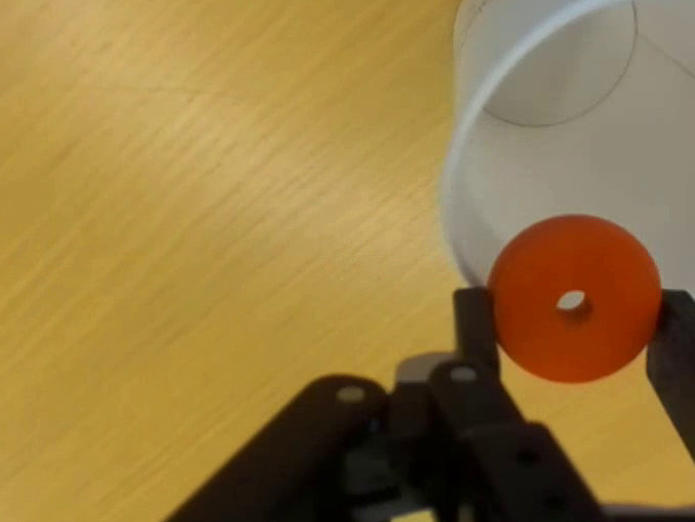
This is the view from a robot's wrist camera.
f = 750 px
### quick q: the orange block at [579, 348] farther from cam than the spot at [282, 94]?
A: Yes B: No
B: No

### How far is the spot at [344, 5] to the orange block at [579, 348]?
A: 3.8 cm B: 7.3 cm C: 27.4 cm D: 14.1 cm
D: 14.1 cm

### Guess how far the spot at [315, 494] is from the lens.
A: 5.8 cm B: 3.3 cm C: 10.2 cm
C: 10.2 cm

